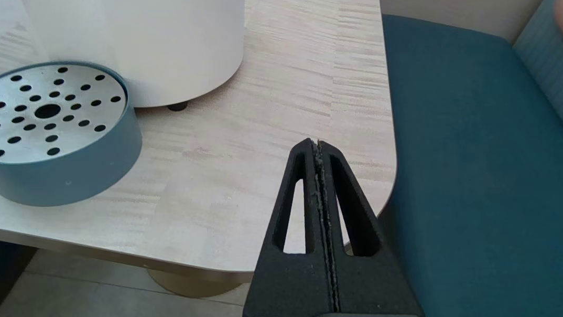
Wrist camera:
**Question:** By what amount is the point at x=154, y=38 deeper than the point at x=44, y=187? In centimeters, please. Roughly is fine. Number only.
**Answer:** 4

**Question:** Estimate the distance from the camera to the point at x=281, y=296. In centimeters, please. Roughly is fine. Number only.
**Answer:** 7

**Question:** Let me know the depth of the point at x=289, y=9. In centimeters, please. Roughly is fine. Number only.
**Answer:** 51

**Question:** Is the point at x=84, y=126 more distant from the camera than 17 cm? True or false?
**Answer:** true

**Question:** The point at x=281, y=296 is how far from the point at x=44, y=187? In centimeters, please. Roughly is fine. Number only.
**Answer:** 24

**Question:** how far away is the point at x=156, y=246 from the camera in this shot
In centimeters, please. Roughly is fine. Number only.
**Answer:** 24

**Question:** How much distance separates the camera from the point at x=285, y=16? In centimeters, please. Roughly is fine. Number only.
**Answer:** 50

